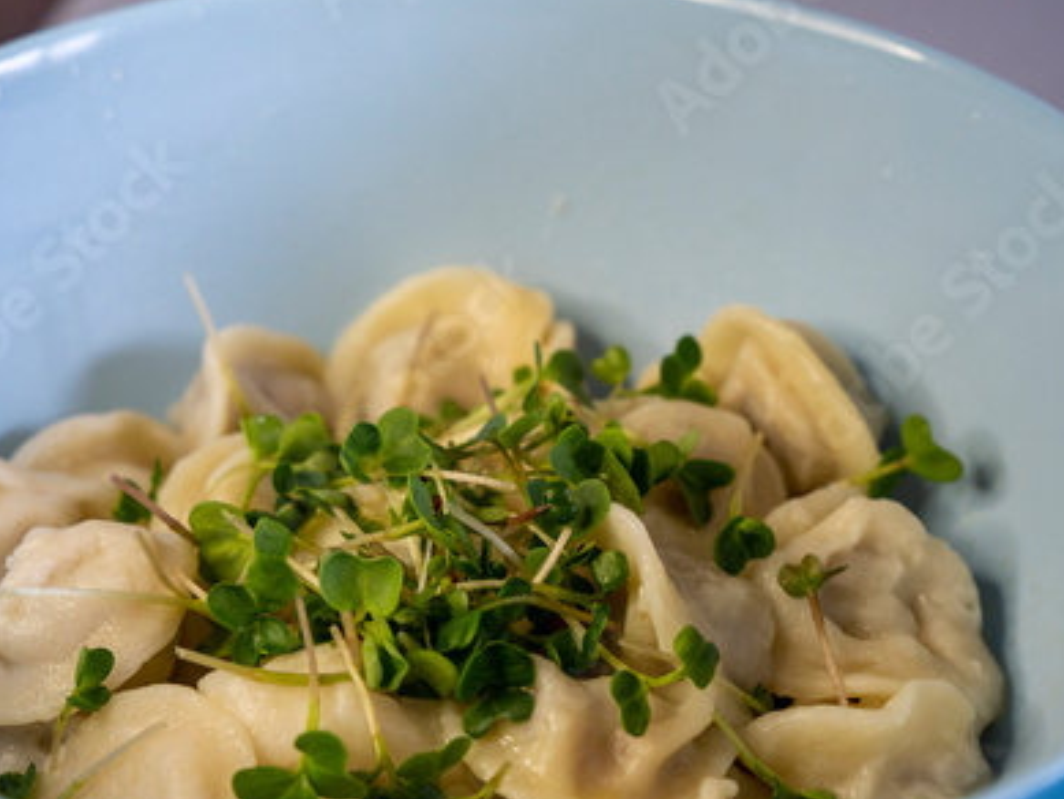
How far does the green sprout leaf at (299, 786) lie from the point of view of this shot? No need to be exact.
Answer: 27 cm
In this image, is pixel (332, 321) over 60 cm away from the camera? (Y/N)
Answer: N
What distance is the dumpling at (603, 753) from the camera at? No need to be exact.
Answer: 29 cm
in the picture how much farther away pixel (452, 86) is than pixel (553, 578)
No need to be exact.
Answer: 9 cm
